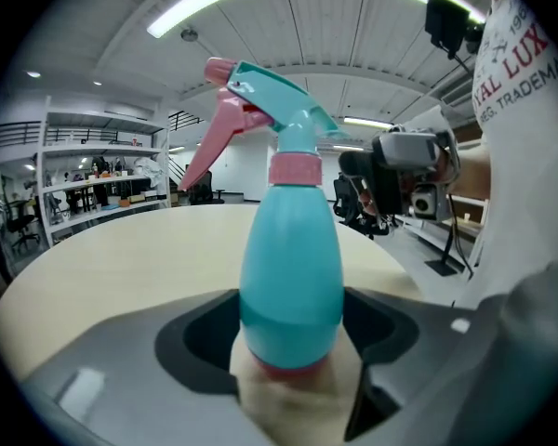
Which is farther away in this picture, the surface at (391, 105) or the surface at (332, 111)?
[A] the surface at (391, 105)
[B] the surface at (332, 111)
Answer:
[B] the surface at (332, 111)
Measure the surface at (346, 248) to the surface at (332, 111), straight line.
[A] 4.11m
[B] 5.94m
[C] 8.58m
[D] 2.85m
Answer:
[A] 4.11m
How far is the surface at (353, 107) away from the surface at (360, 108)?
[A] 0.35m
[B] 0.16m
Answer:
[B] 0.16m
